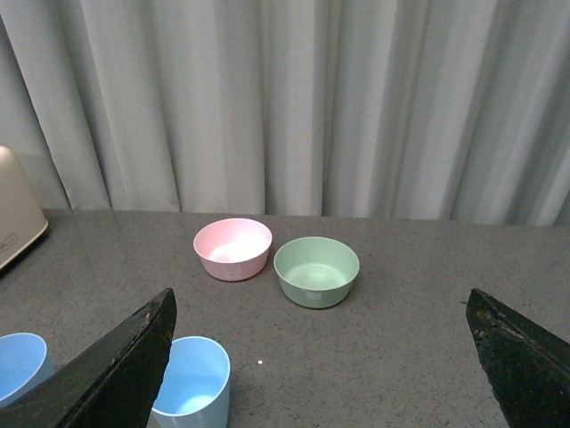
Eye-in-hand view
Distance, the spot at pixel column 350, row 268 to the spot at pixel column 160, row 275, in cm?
~28.5 centimeters
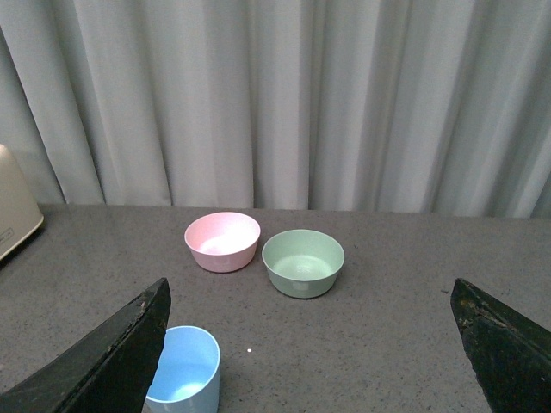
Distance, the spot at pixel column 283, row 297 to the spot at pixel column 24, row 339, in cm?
~33.2 centimeters
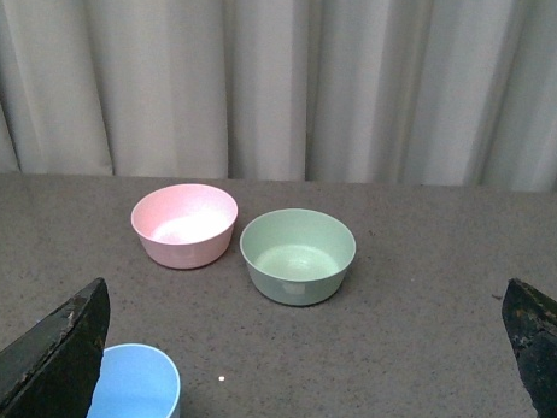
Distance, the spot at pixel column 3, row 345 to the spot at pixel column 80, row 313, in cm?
~42.6 centimeters
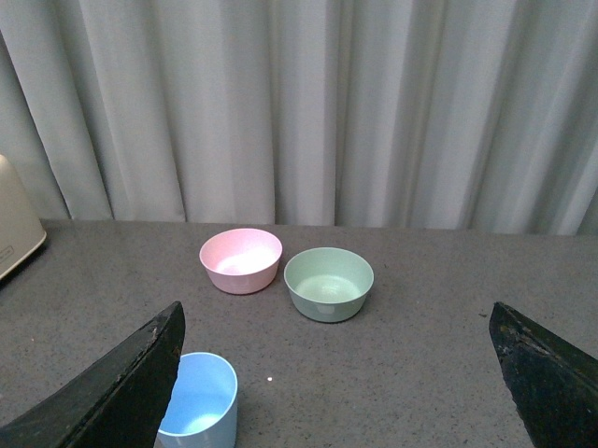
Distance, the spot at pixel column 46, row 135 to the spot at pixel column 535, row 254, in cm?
~83.6 centimeters
